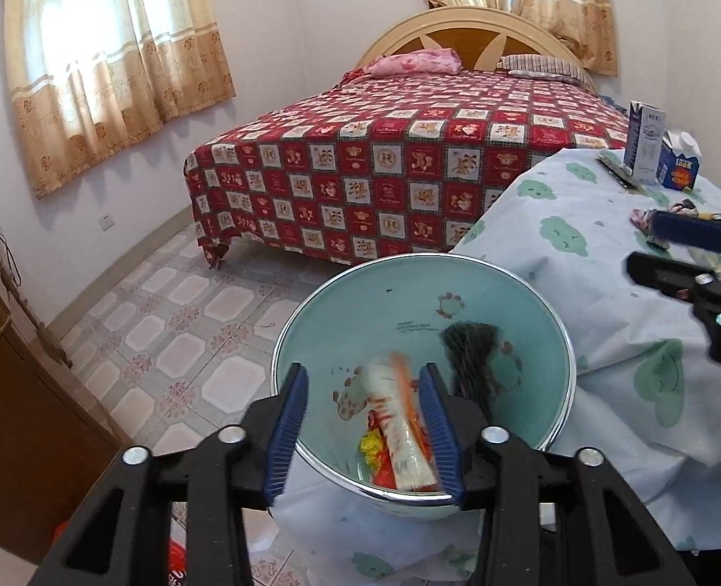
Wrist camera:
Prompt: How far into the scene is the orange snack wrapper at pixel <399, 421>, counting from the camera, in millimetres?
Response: Depth: 311 millimetres.

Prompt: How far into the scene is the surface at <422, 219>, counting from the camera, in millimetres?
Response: Depth: 859 millimetres.

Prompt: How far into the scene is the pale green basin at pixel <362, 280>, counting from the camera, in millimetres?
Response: Depth: 313 millimetres.

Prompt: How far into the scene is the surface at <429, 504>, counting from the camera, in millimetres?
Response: Depth: 144 millimetres.

